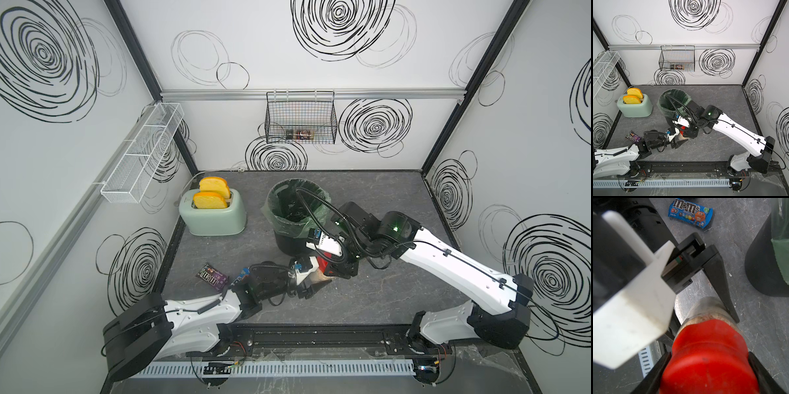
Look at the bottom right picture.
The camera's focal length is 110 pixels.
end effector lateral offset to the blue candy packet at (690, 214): 5.4 centimeters to the left.
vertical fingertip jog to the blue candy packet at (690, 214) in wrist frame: 14.4 centimeters up.
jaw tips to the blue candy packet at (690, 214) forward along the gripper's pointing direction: 32.5 centimeters.
